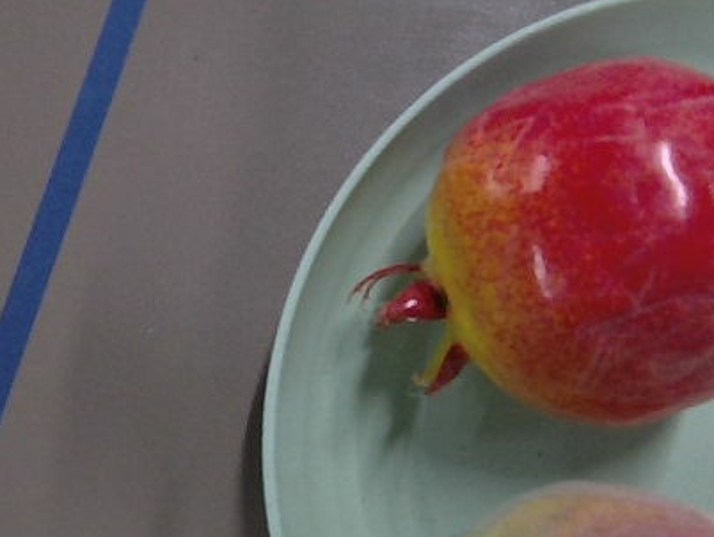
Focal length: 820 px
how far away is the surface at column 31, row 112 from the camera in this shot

9.3in

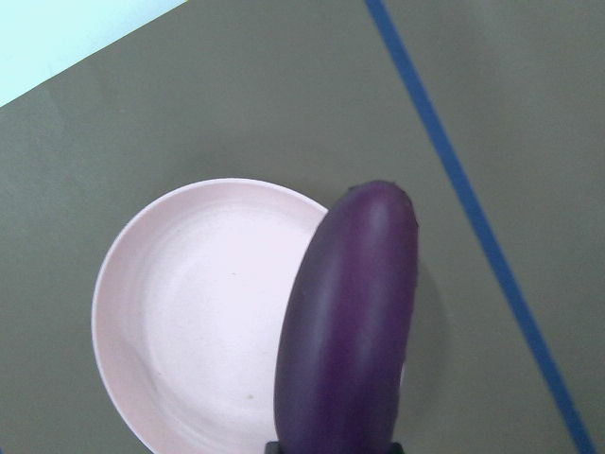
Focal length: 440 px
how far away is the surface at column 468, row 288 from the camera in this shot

10.6in

